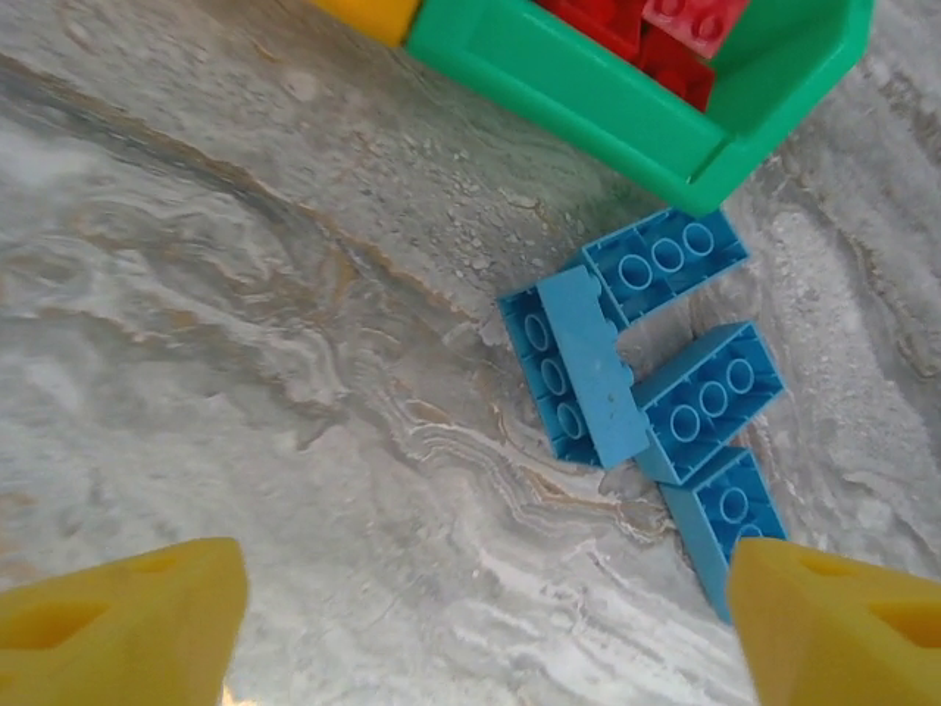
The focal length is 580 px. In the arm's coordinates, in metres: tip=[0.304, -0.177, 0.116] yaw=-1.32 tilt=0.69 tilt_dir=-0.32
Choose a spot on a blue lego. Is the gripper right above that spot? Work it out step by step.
Blue lego: pixel (563, 339)
Going straight down, the gripper lands at: (360, 497)
Gap right in the picture ≈ 0.055 m
Gap up in the picture ≈ 0.050 m
Picture right, in the arm's axes = (cos(yaw), sin(yaw)) = (cos(-1.32), sin(-1.32)) = (0.248, -0.969)
Picture up, in the arm's axes = (-sin(yaw), cos(yaw)) = (0.969, 0.248)
Move = gap right · picture right + gap up · picture up = 0.055 · (0.248, -0.969) + 0.050 · (0.969, 0.248) = (0.062, -0.041) m
Target = tip + move = (0.304, -0.177) + (0.062, -0.041) = (0.366, -0.218) m
Length of the move = √(0.062² + (-0.041)²) = 0.074 m
Lined up (within 0.02 m)? 0.074 ≥ 0.02, so no
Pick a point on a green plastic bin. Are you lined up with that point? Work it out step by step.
Green plastic bin: pixel (788, 50)
Going straight down, the gripper lands at: (360, 497)
Gap right in the picture ≈ 0.122 m
Gap up in the picture ≈ 0.143 m
Picture right, in the arm's axes = (cos(yaw), sin(yaw)) = (cos(-1.32), sin(-1.32)) = (0.248, -0.969)
Picture up, in the arm's axes = (-sin(yaw), cos(yaw)) = (0.969, 0.248)
Move = gap right · picture right + gap up · picture up = 0.122 · (0.248, -0.969) + 0.143 · (0.969, 0.248) = (0.169, -0.083) m
Target = tip + move = (0.304, -0.177) + (0.169, -0.083) = (0.473, -0.260) m
Length of the move = √(0.169² + (-0.083)²) = 0.188 m
Lined up (within 0.02 m)? 0.188 ≥ 0.02, so no
